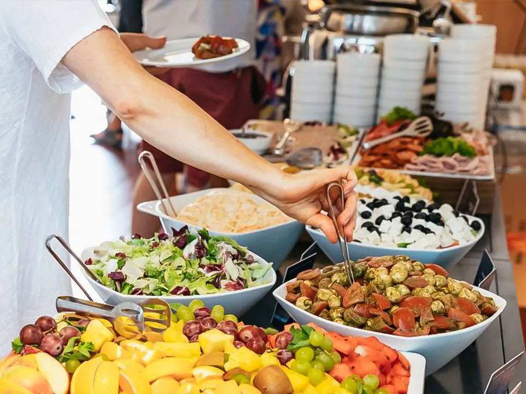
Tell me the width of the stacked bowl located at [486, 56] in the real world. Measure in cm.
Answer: About 12 centimeters.
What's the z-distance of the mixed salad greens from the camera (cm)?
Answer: Close to 170 centimeters.
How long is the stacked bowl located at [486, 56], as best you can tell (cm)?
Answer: around 27 centimeters
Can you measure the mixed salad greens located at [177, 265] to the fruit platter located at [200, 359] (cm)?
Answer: The distance is about 32 centimeters.
